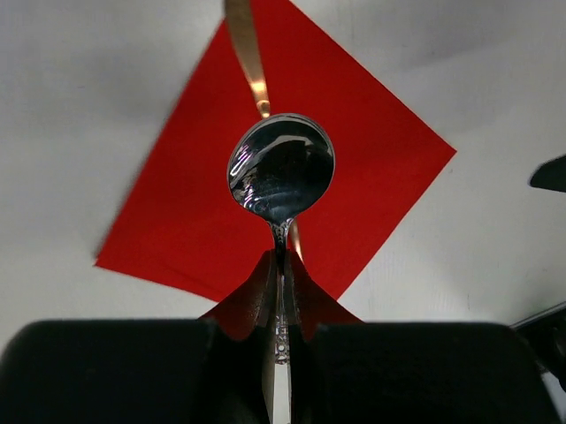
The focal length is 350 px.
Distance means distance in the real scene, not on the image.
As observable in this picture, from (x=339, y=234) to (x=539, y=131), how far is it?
203 millimetres

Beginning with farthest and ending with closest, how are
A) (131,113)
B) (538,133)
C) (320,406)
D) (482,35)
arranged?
1. (538,133)
2. (482,35)
3. (131,113)
4. (320,406)

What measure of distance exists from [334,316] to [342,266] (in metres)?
0.23

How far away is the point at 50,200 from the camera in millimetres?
213

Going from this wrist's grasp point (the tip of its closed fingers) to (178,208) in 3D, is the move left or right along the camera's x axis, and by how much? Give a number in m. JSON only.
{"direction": "left", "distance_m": 0.065}

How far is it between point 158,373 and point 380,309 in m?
0.34

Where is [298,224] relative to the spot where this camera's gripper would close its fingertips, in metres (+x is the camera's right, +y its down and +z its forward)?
(0.018, -0.008, 0.117)

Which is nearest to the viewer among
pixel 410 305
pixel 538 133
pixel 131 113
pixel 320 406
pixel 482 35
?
pixel 320 406

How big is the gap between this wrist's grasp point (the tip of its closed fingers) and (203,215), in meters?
0.11

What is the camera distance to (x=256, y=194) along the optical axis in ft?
0.39

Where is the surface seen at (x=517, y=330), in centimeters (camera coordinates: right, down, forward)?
(32.2, 15.8, 45.1)

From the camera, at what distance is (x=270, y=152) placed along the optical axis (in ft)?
0.37

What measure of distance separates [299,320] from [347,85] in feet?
0.63

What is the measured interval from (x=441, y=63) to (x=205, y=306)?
0.829ft

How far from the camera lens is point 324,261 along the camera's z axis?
0.954ft

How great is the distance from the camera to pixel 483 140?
28.4cm

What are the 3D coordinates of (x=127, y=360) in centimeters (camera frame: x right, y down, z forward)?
(-1.4, 1.4, 3.2)

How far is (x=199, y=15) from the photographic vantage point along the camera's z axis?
0.624 ft

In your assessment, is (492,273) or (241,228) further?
(492,273)

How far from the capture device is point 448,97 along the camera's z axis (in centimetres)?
25.7

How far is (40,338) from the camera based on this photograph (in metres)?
0.03

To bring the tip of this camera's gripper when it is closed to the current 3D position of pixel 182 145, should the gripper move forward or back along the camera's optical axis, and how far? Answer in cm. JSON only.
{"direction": "forward", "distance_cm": 7.0}

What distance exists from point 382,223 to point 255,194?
199mm

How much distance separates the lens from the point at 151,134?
212 millimetres

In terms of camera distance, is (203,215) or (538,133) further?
(538,133)

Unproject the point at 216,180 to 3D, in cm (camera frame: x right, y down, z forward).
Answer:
(-4.1, -2.2, 23.6)

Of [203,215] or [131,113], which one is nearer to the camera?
[131,113]
